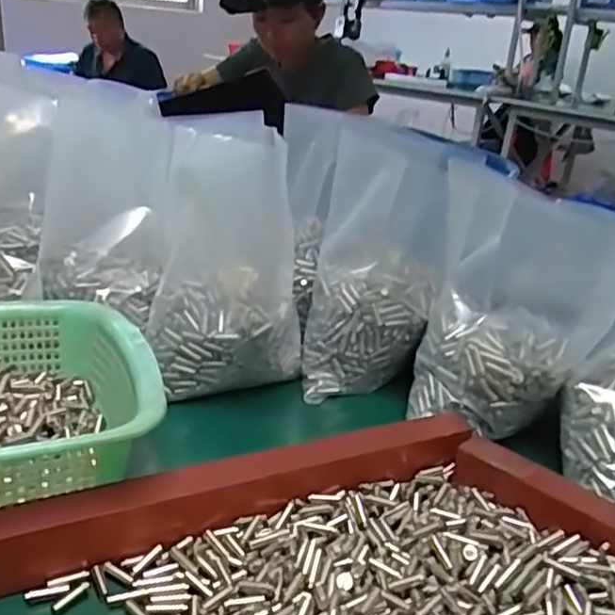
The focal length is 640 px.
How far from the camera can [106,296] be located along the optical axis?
1.795ft

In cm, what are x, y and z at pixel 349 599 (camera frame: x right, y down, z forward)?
(2.2, 15.3, 33.6)

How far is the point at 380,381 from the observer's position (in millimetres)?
575

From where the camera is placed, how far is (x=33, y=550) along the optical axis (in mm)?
336

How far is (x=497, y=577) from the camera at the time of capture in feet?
1.17

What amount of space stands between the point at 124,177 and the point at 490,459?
39.1cm

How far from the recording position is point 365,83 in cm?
142.5

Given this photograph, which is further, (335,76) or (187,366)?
(335,76)

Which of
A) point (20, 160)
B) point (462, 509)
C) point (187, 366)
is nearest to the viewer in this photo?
point (462, 509)

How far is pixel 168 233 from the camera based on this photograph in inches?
22.94

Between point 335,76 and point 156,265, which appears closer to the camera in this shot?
point 156,265

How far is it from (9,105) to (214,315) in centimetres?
34.1

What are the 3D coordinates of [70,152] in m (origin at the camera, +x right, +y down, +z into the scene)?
(-0.221, -0.144, 0.600)

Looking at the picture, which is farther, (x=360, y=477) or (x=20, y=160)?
(x=20, y=160)

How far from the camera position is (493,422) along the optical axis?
1.618ft

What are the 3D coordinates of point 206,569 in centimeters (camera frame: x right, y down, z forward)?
(-5.7, 14.7, 36.0)

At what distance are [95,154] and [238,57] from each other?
98.3cm

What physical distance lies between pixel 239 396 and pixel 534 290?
0.26 metres

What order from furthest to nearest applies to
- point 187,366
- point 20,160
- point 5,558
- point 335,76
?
point 335,76 → point 20,160 → point 187,366 → point 5,558

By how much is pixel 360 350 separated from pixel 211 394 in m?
0.13

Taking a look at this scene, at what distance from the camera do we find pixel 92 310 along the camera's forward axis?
52.4 centimetres

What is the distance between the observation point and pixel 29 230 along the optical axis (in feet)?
2.10

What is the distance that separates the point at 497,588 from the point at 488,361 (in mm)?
171
